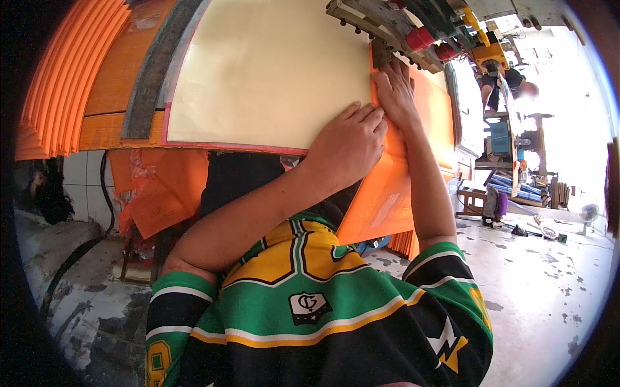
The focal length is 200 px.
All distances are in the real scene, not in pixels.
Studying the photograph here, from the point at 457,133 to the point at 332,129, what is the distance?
1.540 feet

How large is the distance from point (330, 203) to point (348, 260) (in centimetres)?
16.4

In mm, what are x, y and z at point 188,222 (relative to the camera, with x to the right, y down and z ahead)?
(-198, 53, 256)

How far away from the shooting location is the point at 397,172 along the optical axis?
1.204ft

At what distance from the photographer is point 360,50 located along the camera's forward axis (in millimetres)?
308

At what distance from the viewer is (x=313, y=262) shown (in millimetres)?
299

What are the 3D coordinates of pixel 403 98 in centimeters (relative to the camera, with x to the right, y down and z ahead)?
(15.1, -15.9, 30.1)

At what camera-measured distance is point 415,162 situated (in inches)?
13.20

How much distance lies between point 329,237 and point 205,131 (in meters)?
0.282

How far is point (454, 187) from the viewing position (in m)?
2.272

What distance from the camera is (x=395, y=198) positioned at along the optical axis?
1.386 ft

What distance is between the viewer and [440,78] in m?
0.479

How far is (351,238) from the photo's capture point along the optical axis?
446 millimetres

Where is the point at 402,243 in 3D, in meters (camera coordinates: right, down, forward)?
(0.448, 0.291, 0.955)

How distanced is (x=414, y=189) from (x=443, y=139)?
231mm

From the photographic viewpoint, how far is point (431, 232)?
336 mm
